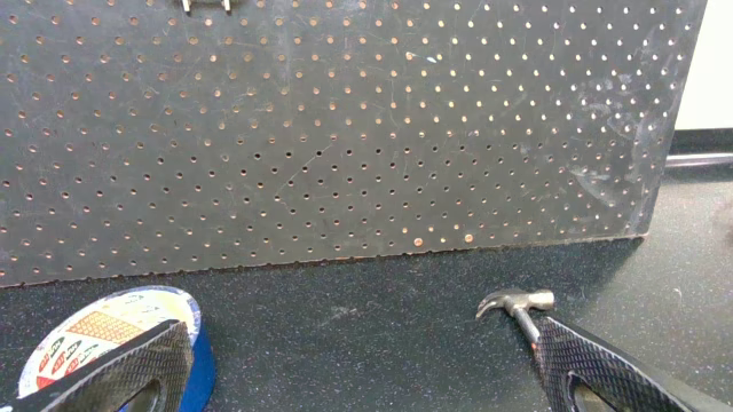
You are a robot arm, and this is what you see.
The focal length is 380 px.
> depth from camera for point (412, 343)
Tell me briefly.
Approximately 27.8 cm.
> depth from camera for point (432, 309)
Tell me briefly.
Approximately 30.7 cm.
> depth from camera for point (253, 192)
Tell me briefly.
Approximately 32.2 cm.
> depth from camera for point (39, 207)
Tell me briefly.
Approximately 30.1 cm.
